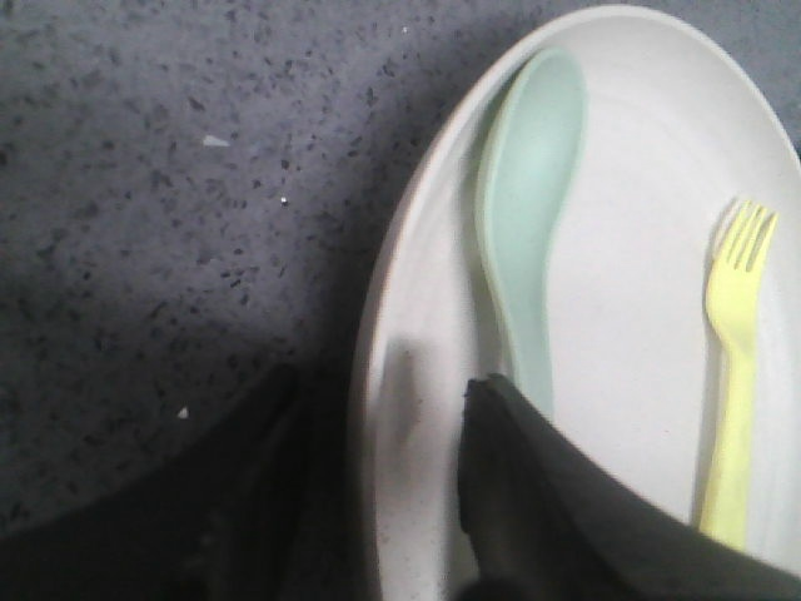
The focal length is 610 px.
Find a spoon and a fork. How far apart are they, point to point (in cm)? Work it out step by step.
Spoon: at (531, 213), depth ≈ 15.3 cm
Fork: at (735, 363), depth ≈ 21.8 cm
Difference in the image plane ≈ 9.8 cm
Depth difference = 21.8 - 15.3 = 6.5 cm
Total distance = √(difference in the image plane² + depth difference²) = √(9.8² + 6.5²) = 11.8 cm
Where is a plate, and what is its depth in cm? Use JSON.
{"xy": [652, 162], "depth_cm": 20.8}
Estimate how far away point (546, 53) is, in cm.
14.9
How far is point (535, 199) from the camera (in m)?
0.153
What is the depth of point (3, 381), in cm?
9.8
